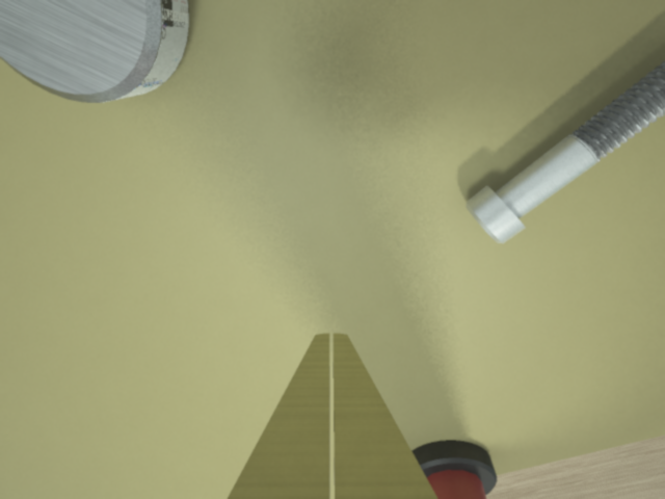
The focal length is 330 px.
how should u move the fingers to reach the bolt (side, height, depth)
Right 4.6 in, then up 1.1 in, then forward 3.6 in
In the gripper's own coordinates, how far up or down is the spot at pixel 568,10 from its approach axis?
Up 3.5 in
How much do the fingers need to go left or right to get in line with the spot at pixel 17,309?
Left 9.8 in
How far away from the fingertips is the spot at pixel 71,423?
About 15.7 in
